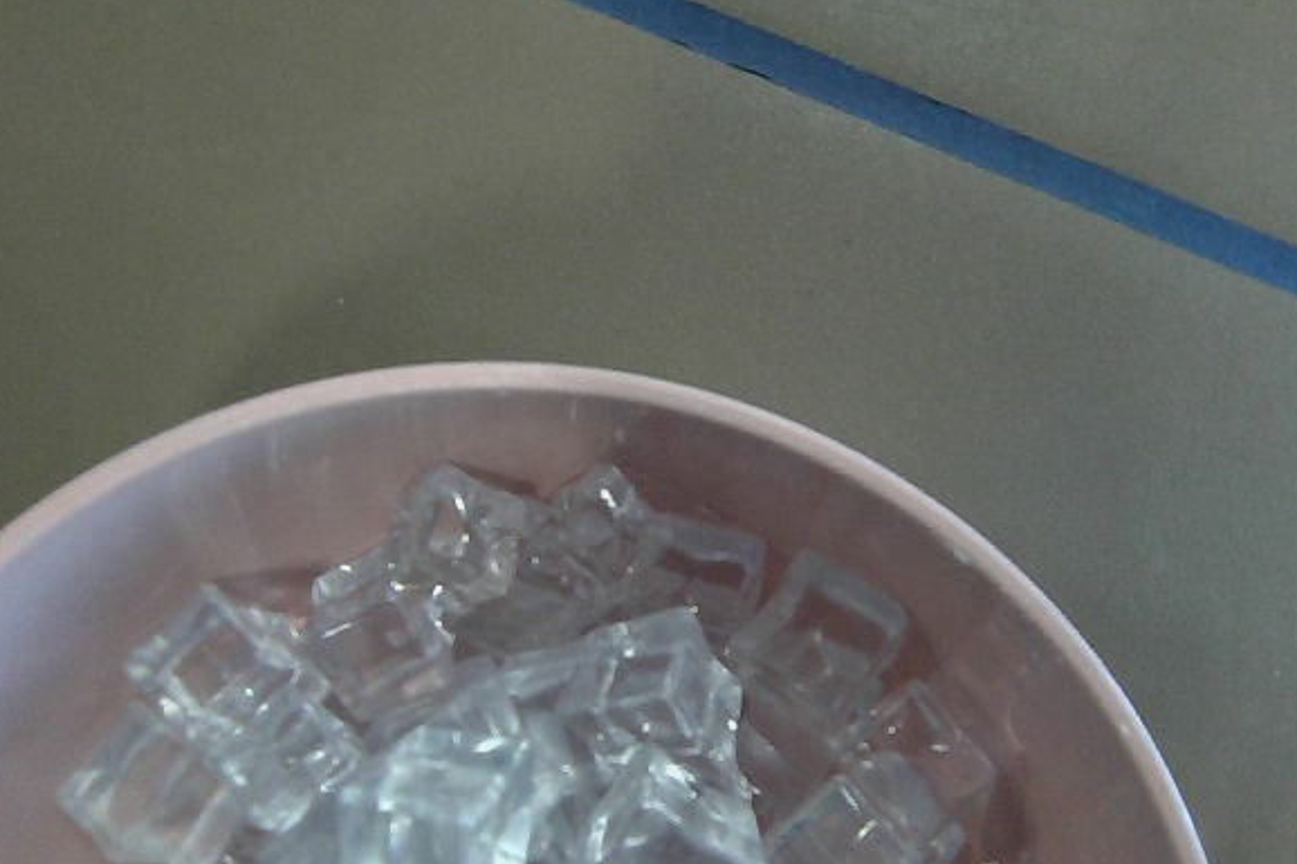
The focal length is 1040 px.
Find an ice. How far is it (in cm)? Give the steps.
Position in the image: (146, 795)
Edges: (93, 754), (219, 857)
Size in the image = √((219 − 93)² + (857 − 754)²) = 163 px
Actual size ≈ 2.8 cm
Depth = focal length × actual size ÷ size in the image = 1040 × 2.8 ÷ 163 = 17.9 cm
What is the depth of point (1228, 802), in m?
0.24
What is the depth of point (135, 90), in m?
0.23
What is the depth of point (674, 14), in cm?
23.2
